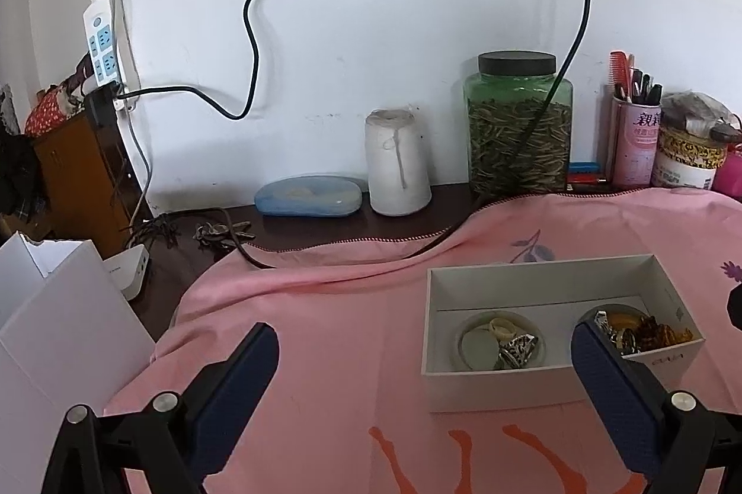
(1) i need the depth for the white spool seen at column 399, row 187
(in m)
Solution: It's roughly 0.404 m from the lens.
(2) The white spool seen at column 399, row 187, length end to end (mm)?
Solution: Around 120 mm, longest side.
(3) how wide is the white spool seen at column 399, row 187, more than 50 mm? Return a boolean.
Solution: True
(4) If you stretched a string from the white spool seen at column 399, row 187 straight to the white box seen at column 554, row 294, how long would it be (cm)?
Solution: Close to 20.9 cm.
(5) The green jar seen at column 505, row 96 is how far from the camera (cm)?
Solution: It's 34.8 cm away.
